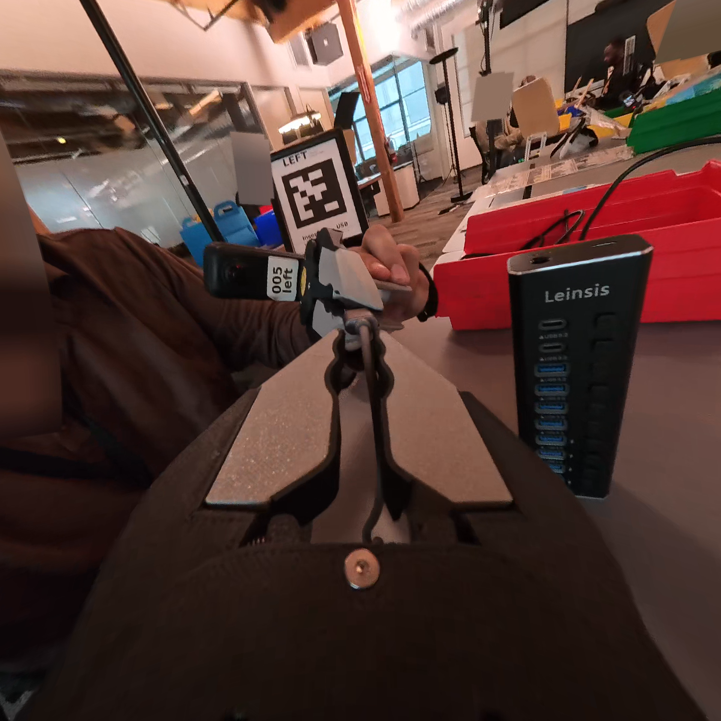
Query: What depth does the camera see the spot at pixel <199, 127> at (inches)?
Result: 151.4
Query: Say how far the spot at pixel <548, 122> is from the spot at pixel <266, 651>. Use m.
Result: 1.991
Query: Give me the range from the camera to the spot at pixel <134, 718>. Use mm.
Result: 36
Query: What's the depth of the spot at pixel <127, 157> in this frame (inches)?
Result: 135.0
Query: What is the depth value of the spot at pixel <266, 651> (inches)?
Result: 1.6
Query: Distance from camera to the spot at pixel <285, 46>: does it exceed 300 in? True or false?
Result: False
